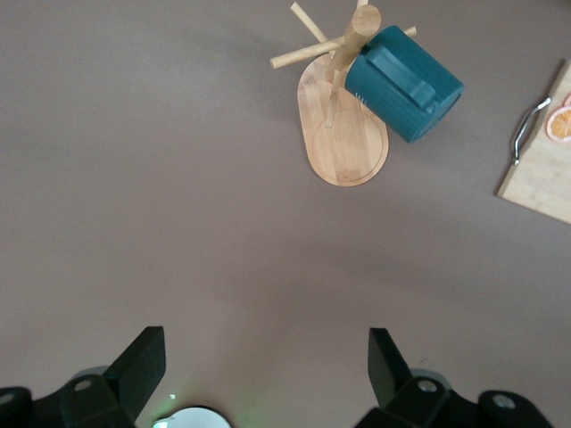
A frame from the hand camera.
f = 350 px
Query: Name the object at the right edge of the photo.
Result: a wooden board
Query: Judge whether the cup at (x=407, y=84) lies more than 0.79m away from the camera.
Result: no
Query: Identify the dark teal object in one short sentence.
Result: It is a mug with a handle.
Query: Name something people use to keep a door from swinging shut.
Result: a doorstop
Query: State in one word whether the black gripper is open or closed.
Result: Open
